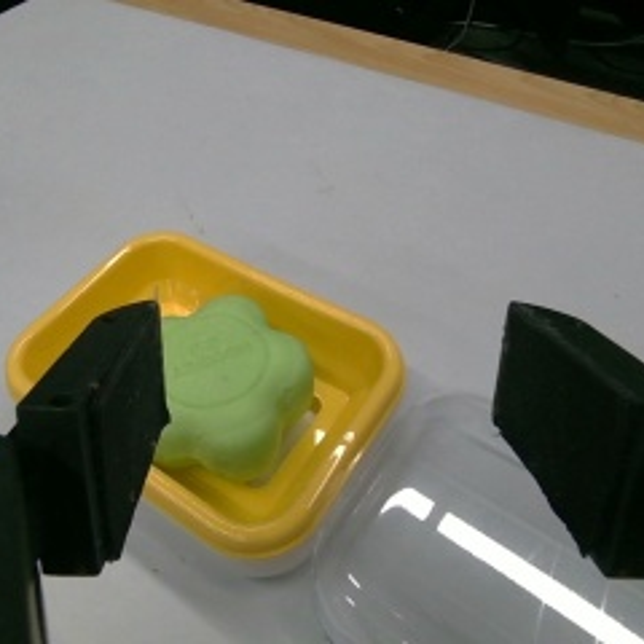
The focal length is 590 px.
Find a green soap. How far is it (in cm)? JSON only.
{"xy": [237, 366], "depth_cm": 18.9}
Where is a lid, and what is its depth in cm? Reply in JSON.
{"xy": [454, 564], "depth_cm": 18.8}
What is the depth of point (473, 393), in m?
0.226
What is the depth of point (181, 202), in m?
0.315
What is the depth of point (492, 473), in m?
0.205
